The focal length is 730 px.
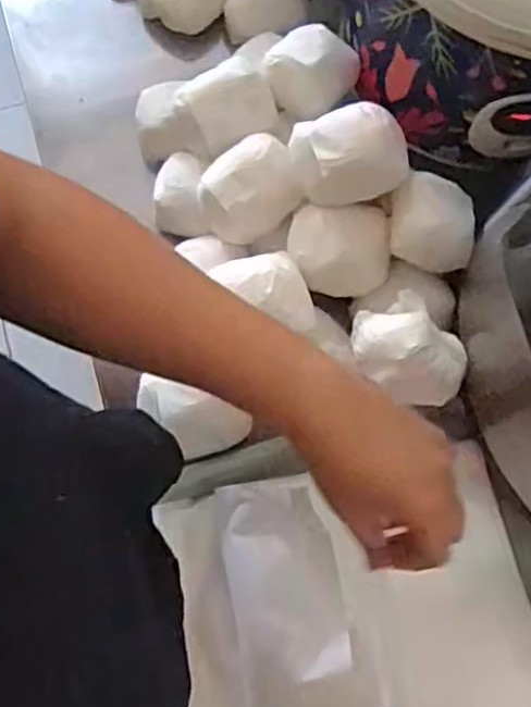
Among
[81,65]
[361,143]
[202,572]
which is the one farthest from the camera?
[81,65]

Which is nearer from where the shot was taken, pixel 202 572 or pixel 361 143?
pixel 361 143

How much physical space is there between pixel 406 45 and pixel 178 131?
0.195 metres

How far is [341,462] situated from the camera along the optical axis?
437 mm

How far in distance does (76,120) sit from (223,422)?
302 millimetres

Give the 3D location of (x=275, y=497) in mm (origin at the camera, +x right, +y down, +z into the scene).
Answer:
(6, 90, 521)

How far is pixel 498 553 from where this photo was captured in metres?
0.557

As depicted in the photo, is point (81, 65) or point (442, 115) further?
point (81, 65)

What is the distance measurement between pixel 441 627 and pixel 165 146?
41.3 cm

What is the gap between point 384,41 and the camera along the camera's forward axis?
1.763ft

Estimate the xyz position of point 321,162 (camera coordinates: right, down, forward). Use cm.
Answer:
(4.0, -13.8, 51.0)

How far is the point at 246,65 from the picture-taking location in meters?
0.560

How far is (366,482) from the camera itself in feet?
1.432

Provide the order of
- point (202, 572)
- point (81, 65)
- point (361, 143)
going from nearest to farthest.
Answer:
point (361, 143) → point (202, 572) → point (81, 65)

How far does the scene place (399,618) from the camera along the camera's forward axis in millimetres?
570

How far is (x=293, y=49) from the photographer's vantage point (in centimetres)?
56.4

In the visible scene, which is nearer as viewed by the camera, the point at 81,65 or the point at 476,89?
the point at 476,89

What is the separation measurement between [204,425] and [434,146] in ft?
0.986

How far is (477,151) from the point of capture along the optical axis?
0.600m

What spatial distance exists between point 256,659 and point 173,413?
0.539 ft

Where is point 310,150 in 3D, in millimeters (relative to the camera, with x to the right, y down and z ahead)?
(33, -149, 517)

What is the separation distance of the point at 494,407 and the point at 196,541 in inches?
9.14

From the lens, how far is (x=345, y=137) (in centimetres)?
50.3
